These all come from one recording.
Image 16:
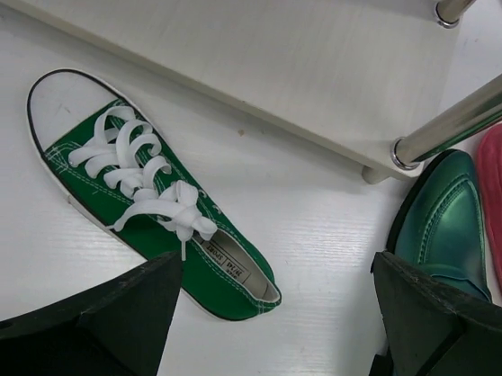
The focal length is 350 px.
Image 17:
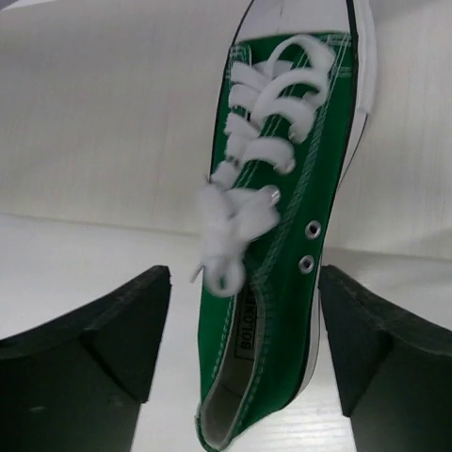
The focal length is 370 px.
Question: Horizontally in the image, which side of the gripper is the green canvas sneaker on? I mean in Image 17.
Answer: right

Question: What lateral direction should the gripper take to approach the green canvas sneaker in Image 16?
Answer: left

